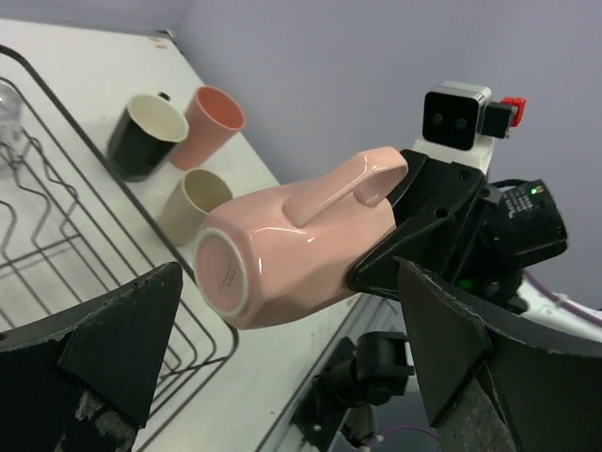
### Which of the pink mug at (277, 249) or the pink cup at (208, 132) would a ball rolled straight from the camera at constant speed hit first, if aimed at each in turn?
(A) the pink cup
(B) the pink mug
(B)

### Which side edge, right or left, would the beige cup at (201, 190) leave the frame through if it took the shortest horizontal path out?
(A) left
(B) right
(A)

